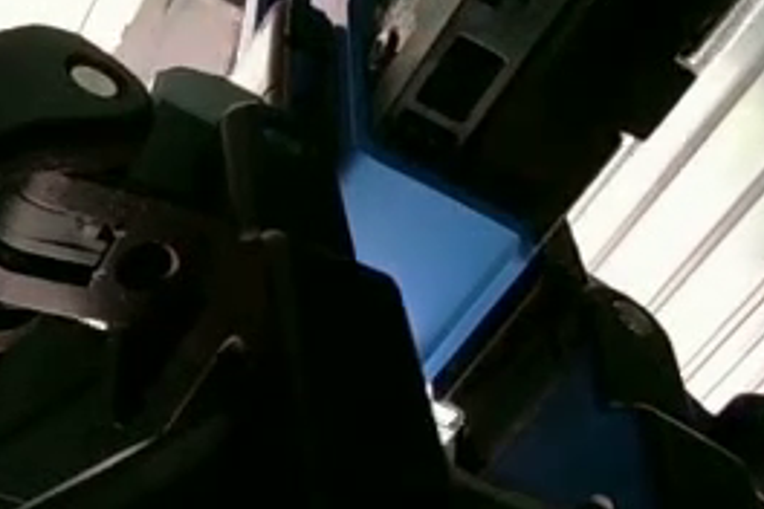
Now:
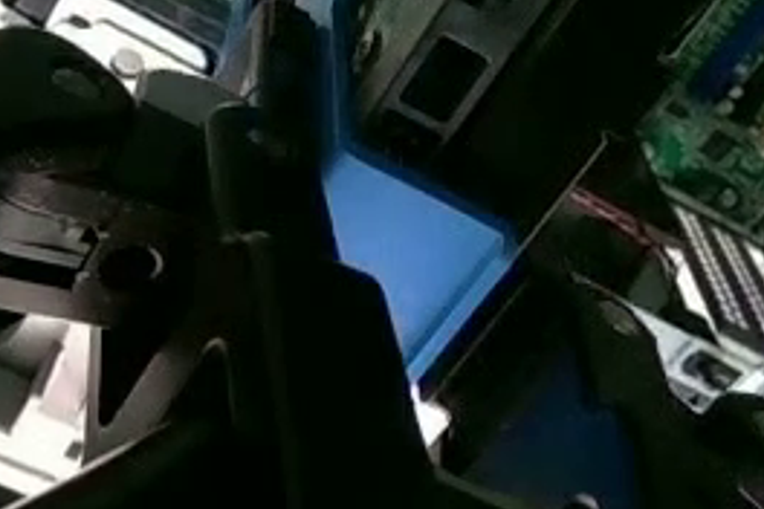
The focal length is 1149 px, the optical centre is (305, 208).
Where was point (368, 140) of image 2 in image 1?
moved
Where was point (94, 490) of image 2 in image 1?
on the gripper
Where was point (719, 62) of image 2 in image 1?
out of view
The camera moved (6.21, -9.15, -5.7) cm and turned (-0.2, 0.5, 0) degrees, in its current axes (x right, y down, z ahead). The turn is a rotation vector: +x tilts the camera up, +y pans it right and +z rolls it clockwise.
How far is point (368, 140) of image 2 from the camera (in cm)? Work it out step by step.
Same point in image 1: it moved, so can't triangulate
Estimated depth ~ 13.2 cm
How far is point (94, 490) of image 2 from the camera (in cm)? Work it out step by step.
Same point in image 1: it moves with the camera, so can't triangulate
Estimated depth ~ 7.7 cm
